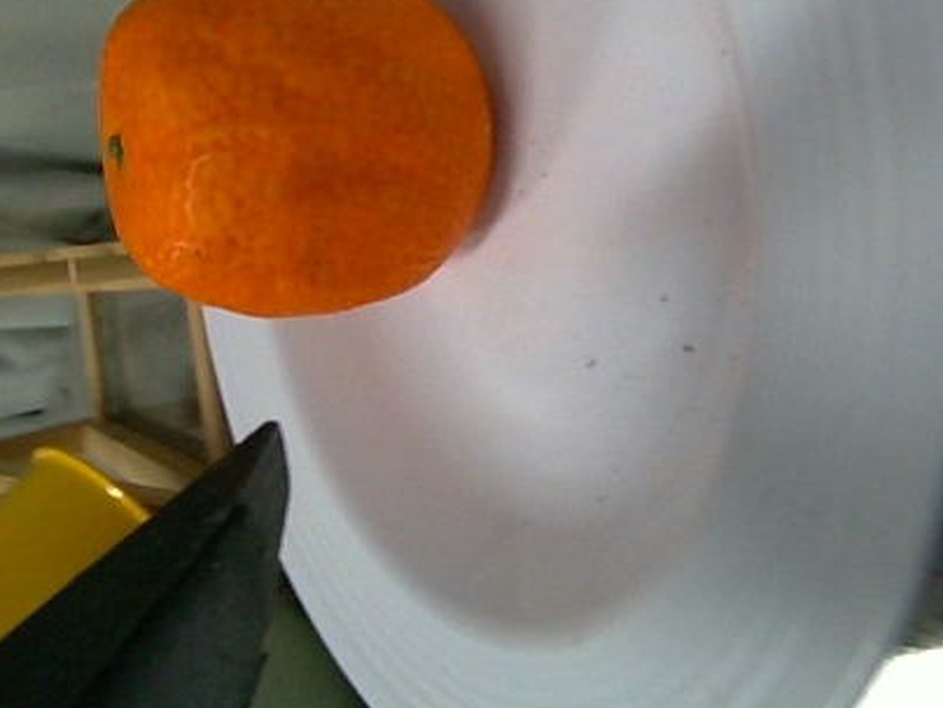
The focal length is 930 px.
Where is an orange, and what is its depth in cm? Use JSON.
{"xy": [297, 120], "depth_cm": 15.1}
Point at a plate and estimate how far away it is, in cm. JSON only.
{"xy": [624, 473], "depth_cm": 16.3}
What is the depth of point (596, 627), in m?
0.149
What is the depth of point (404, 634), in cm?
19.3
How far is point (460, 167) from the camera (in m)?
0.173
